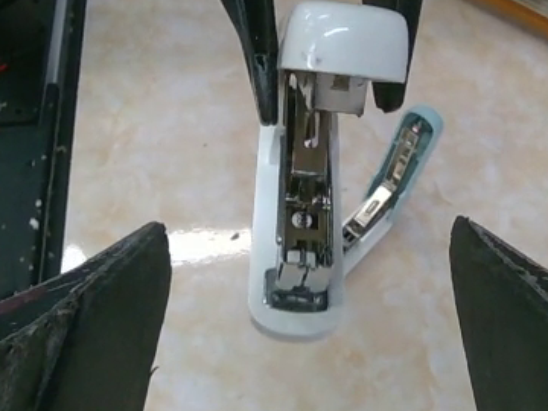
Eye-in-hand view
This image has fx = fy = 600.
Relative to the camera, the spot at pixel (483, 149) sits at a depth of 52.3 centimetres.
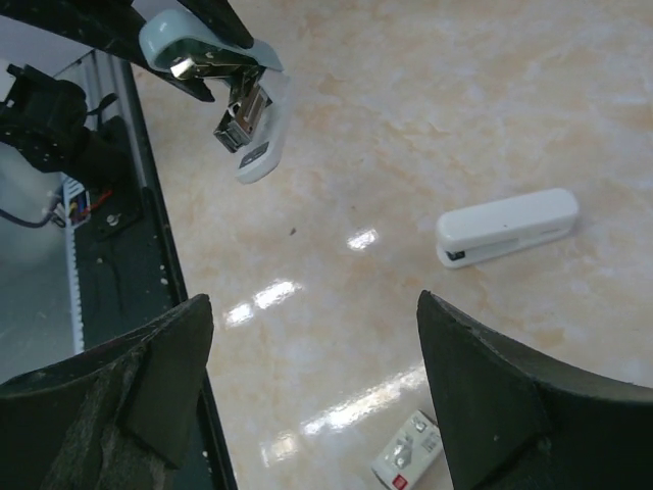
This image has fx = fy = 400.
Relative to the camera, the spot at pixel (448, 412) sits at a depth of 11.2 centimetres.
